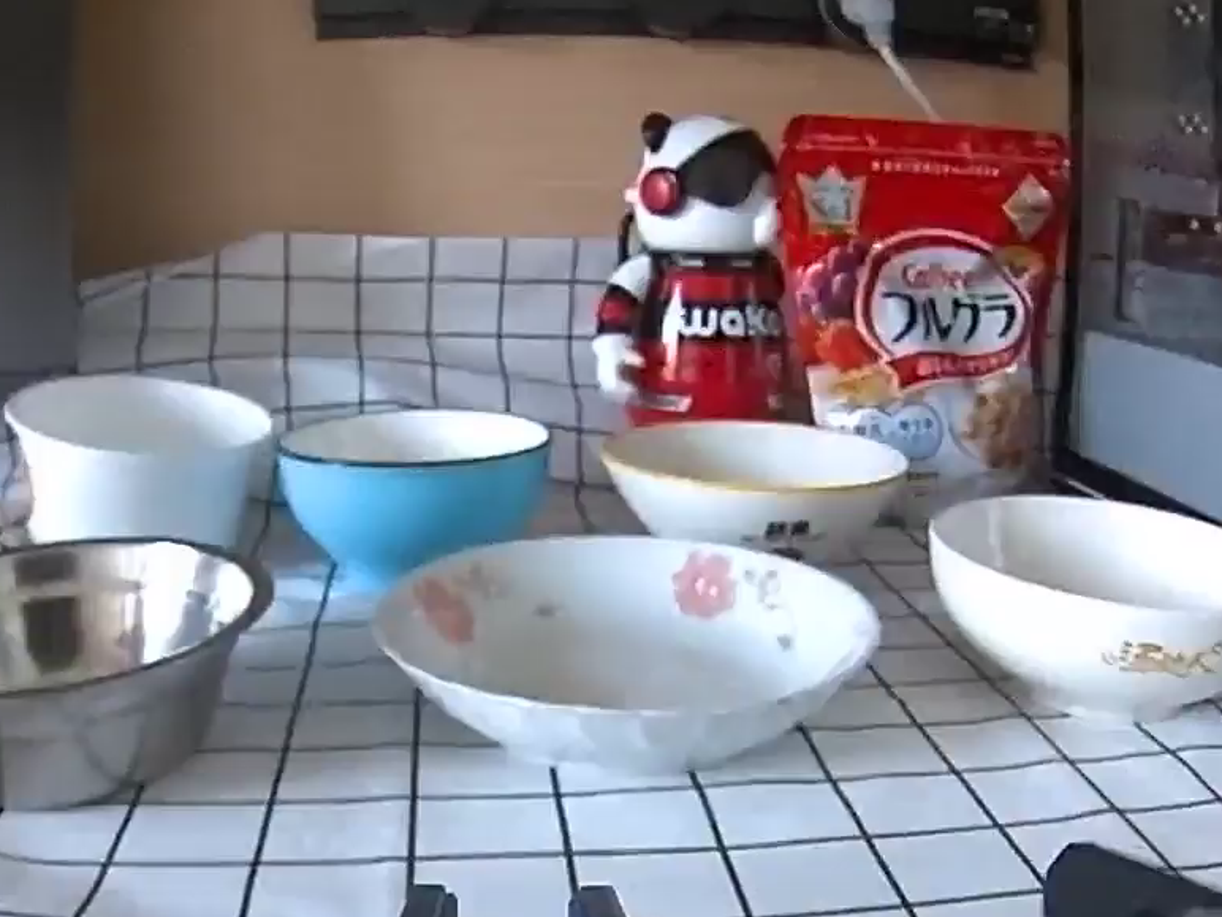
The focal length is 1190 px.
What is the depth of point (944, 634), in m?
0.531
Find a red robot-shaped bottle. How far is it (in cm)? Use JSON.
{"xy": [687, 322], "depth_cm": 67.2}
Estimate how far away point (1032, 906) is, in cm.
32.4
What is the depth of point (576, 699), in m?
0.479
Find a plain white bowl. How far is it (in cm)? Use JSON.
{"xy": [1110, 607], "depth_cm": 38.8}
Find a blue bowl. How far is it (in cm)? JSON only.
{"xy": [388, 493], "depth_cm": 54.6}
